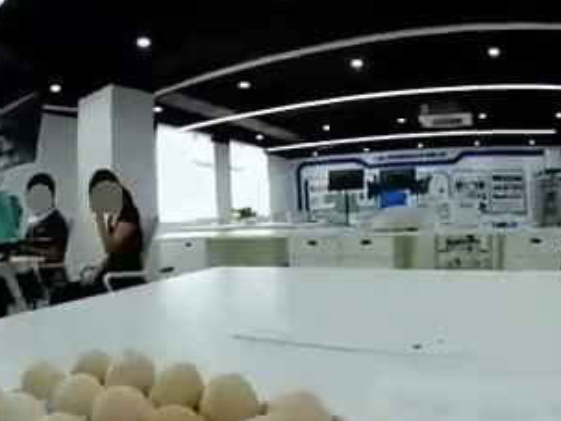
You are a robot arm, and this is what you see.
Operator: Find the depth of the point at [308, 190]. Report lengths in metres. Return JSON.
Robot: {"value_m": 5.8}
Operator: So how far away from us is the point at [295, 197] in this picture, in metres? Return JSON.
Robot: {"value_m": 5.8}
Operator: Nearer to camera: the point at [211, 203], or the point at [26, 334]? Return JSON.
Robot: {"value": "point at [26, 334]"}
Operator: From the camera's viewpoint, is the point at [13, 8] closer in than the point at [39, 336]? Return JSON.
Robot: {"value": false}
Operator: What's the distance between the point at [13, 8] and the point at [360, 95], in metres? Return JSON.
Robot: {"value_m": 4.5}
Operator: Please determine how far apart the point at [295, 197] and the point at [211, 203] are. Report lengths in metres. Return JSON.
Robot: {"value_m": 1.2}
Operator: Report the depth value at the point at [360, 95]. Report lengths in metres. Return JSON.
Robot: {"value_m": 5.4}
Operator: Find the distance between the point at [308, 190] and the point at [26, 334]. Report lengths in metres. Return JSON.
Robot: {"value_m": 5.3}
